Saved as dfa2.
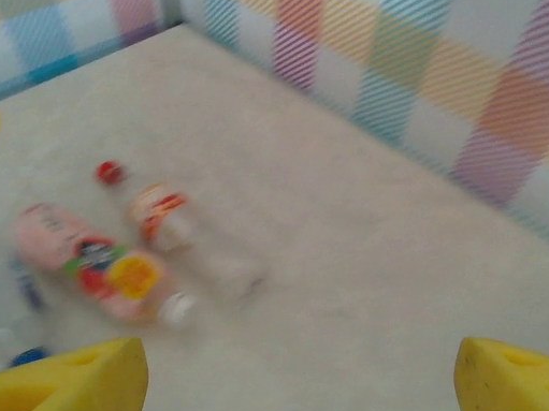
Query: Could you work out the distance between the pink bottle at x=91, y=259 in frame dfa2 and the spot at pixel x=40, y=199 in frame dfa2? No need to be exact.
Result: Roughly 178 millimetres
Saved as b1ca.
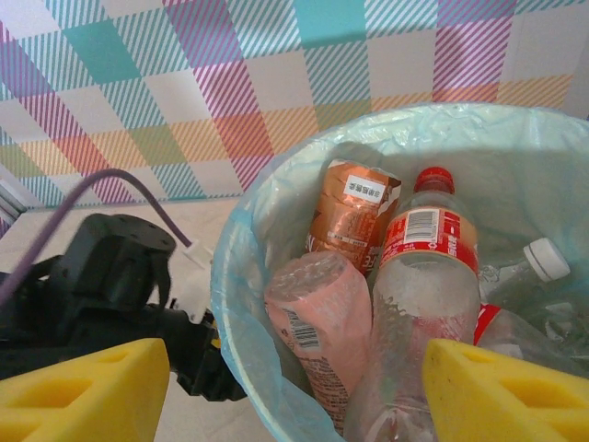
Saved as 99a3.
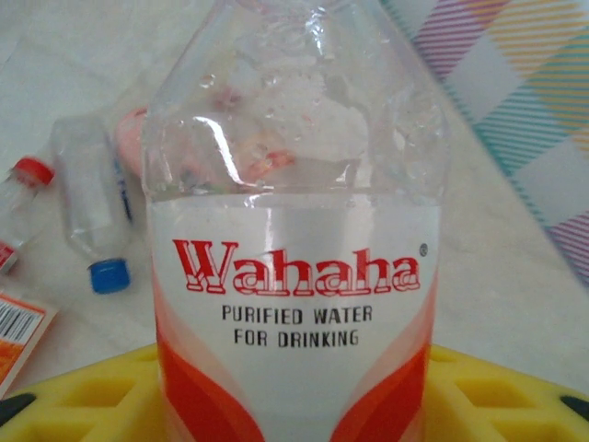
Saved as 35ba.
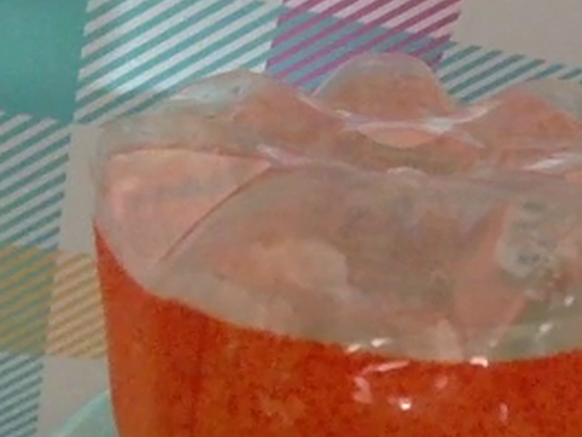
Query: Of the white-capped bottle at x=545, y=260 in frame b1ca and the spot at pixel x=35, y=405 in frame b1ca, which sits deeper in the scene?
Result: The white-capped bottle at x=545, y=260 in frame b1ca
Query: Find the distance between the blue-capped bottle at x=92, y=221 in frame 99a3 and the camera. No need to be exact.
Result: Roughly 303 millimetres
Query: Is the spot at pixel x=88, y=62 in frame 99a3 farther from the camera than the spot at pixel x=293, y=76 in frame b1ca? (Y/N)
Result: N
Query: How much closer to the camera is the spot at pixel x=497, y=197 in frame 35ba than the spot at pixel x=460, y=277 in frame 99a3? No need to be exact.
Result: 350 millimetres
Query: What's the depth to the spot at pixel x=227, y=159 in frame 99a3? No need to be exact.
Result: Roughly 68 millimetres
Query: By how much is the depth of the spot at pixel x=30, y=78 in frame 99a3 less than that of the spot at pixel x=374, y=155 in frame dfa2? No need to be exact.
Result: 199 millimetres
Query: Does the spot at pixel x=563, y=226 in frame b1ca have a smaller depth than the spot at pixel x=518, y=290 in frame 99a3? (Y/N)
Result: Y
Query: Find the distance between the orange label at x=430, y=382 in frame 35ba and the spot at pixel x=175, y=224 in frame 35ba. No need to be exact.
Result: Roughly 24 millimetres
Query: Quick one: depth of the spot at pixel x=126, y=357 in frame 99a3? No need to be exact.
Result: Roughly 78 millimetres
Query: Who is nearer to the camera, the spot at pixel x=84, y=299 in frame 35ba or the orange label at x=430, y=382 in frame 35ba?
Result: The orange label at x=430, y=382 in frame 35ba
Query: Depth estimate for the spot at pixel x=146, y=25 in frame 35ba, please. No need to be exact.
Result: Roughly 420 millimetres
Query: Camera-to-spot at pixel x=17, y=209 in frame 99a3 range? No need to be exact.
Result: Roughly 344 millimetres
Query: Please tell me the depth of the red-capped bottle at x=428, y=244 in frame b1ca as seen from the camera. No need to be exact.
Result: Roughly 217 millimetres
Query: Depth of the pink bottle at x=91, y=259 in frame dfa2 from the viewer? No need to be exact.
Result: Roughly 401 millimetres
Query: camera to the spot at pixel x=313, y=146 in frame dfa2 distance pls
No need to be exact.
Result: Roughly 604 millimetres
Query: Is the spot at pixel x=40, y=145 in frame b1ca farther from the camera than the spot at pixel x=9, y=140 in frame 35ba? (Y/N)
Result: Y
